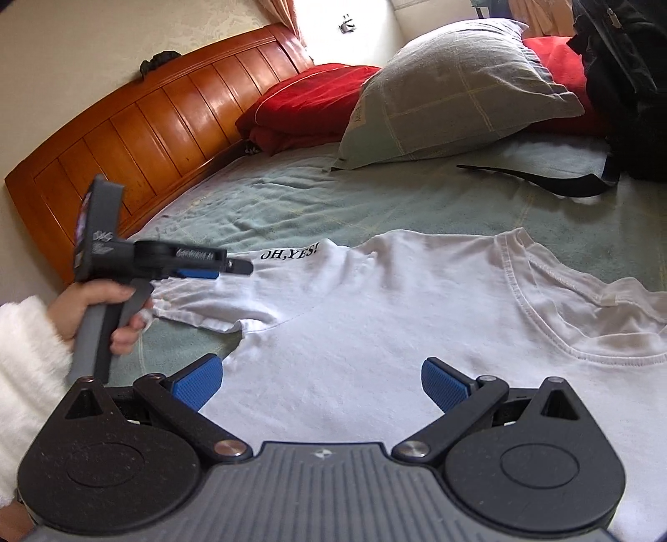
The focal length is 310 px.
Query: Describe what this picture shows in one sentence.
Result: A gripper with blue pads is in front of a white shirt spread on a bed, while a hand at the left holds a similar black device, with pillows and a wooden headboard behind.
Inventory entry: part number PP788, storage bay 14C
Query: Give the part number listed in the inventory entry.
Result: PP788
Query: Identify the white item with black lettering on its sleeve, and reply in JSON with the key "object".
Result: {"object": "T-shirt"}
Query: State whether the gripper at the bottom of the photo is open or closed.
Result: It is open.
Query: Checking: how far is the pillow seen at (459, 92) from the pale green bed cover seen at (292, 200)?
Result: 333 millimetres.
